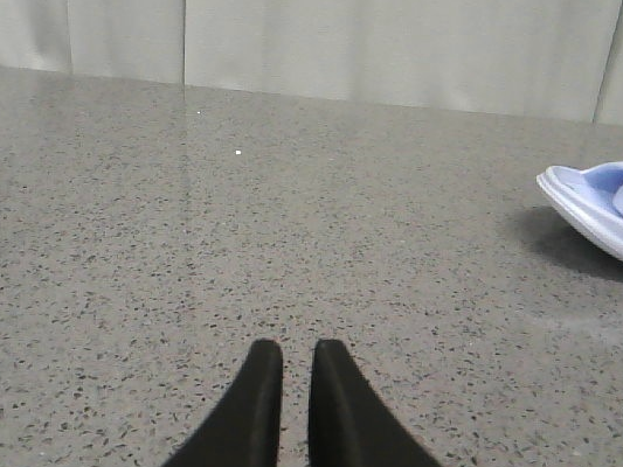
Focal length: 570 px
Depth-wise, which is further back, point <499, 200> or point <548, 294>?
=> point <499, 200>
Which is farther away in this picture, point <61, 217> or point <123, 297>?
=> point <61, 217>
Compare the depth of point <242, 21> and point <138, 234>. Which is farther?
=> point <242, 21>
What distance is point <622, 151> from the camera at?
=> 53.6 centimeters
